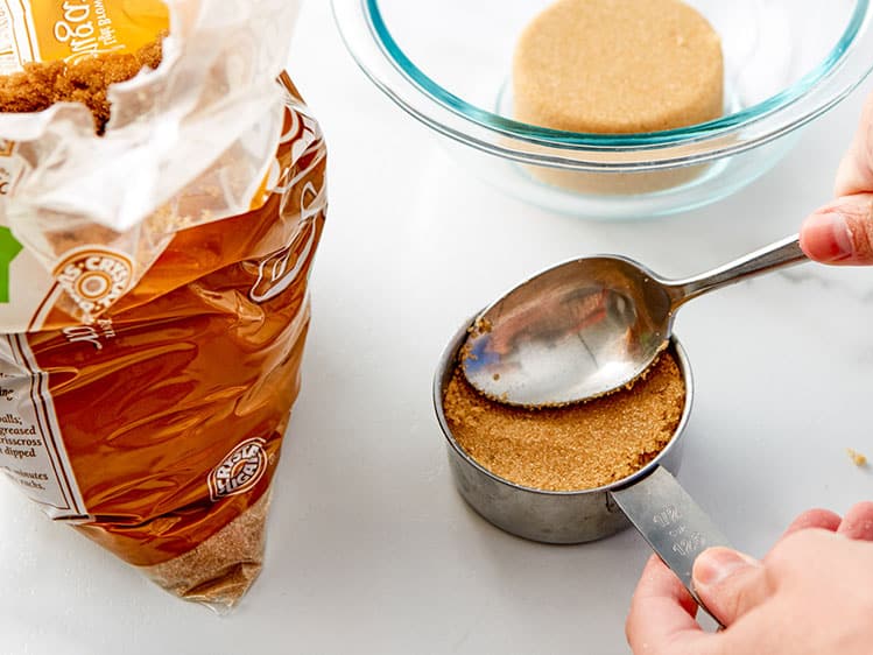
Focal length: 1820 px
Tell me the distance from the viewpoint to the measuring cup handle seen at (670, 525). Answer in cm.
54.1
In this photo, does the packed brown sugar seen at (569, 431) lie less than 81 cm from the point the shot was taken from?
yep
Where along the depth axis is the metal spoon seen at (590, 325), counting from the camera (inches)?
23.6
